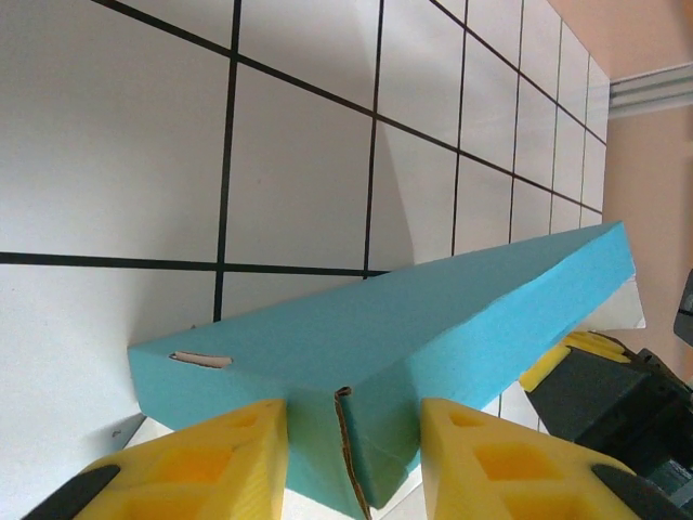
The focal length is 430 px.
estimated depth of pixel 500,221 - 0.395 meters
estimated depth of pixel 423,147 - 0.308 meters
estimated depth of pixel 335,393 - 0.082 meters
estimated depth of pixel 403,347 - 0.101 meters
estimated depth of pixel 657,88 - 0.591 meters
